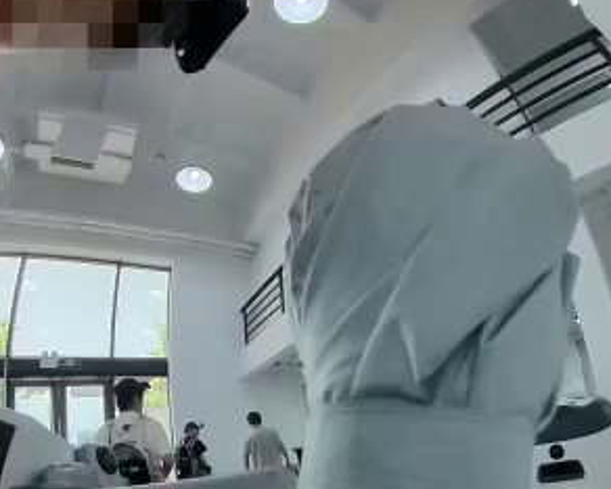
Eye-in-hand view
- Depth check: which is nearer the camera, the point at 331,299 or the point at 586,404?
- The point at 331,299.
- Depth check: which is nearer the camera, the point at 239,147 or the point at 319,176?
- The point at 319,176.
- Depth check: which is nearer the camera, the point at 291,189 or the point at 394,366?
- The point at 394,366.
